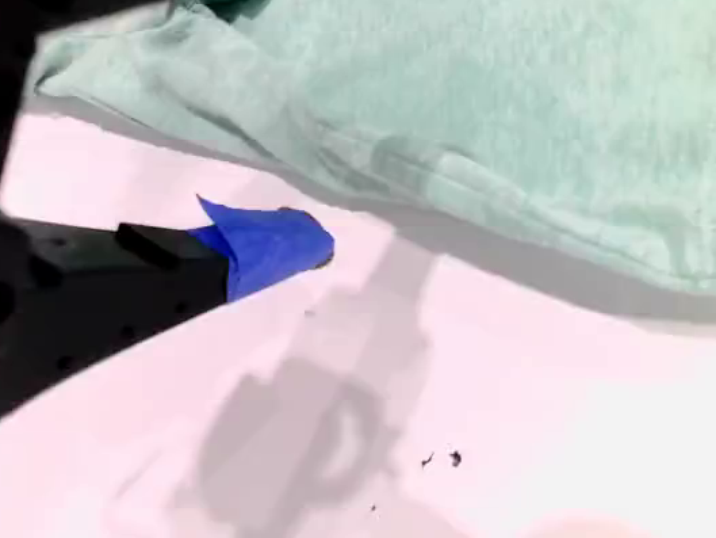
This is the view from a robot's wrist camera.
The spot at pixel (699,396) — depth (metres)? 0.108 metres
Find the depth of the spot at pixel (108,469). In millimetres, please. 175 millimetres
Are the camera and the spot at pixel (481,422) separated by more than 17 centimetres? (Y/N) N
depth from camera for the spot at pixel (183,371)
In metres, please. 0.171 metres
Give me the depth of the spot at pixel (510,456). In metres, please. 0.123 metres
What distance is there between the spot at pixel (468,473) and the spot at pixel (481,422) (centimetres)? 1.2 centimetres
